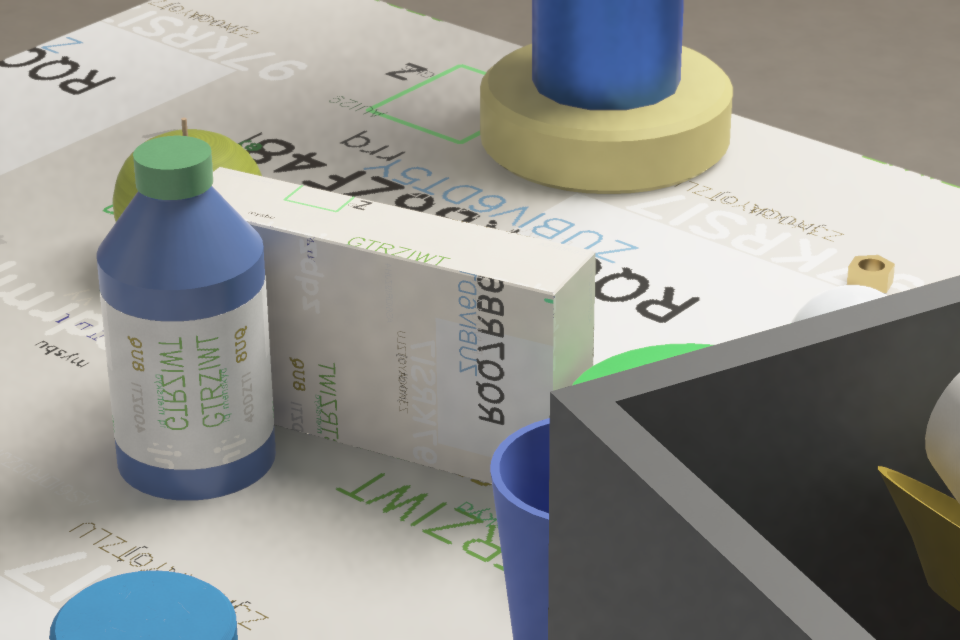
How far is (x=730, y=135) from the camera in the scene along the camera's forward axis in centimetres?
124.6

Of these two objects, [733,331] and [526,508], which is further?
[733,331]

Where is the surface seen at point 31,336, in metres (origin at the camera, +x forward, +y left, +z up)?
(1.068, 0.202, -0.007)

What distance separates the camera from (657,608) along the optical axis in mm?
664

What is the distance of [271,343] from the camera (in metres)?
0.980

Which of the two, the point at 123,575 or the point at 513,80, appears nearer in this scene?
the point at 123,575

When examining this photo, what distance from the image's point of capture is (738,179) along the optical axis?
3.938 feet

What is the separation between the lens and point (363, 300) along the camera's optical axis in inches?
37.29

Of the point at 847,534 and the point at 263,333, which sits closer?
the point at 847,534

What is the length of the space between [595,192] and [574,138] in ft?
0.105

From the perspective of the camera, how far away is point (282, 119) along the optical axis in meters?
1.267

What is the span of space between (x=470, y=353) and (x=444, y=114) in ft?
1.178

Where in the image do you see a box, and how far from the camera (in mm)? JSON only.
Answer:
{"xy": [412, 323], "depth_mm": 941}

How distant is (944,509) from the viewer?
2.462 feet

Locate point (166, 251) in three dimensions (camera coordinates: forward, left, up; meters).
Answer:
(0.906, 0.120, 0.026)

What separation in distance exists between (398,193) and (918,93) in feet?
6.291

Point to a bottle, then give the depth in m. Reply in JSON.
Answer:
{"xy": [186, 331], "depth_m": 0.914}

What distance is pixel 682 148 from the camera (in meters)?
1.182

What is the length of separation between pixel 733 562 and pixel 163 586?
0.207 metres
